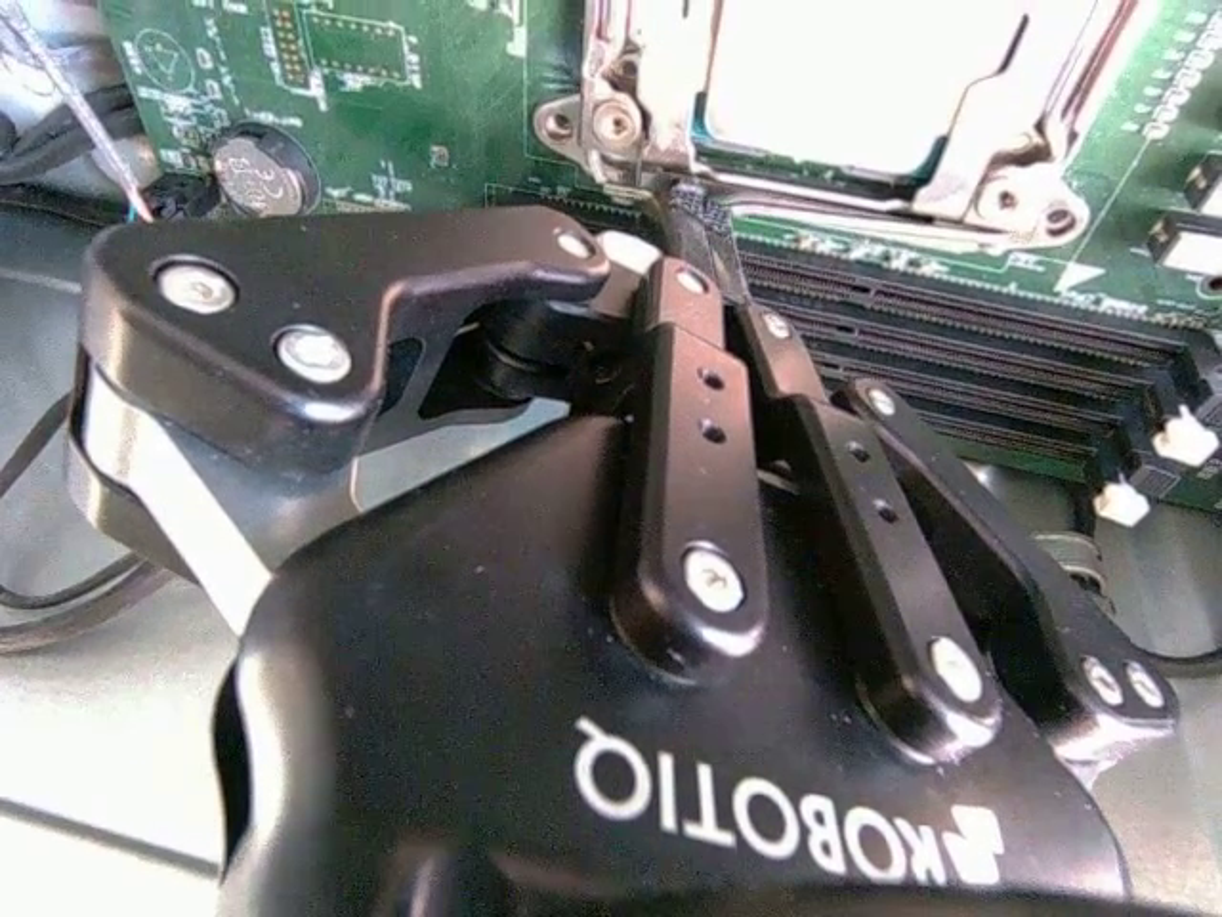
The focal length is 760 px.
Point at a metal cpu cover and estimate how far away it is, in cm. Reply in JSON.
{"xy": [948, 109], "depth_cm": 12.0}
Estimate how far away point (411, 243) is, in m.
0.088
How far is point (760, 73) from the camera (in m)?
0.122
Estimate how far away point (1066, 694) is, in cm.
7.8
